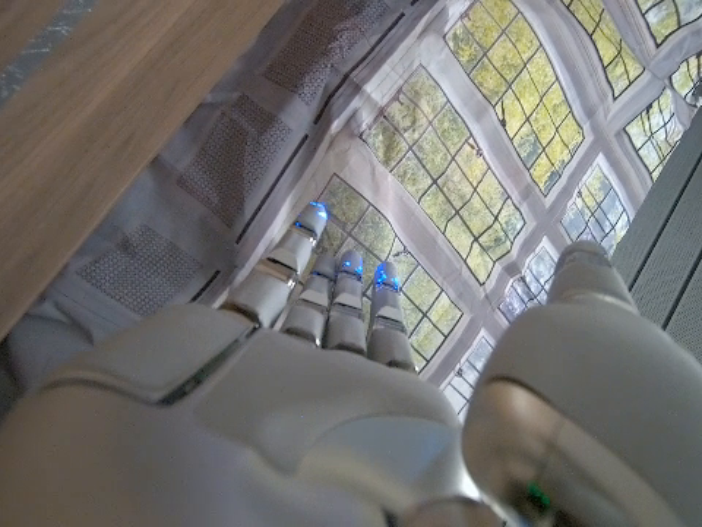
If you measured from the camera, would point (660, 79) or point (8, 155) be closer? The nearer one is point (8, 155).
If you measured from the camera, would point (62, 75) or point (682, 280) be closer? The nearer one is point (62, 75).
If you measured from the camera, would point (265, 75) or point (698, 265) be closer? The nearer one is point (265, 75).
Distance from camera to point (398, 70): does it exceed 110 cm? No
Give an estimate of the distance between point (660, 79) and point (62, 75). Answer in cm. 106.1 cm or so.
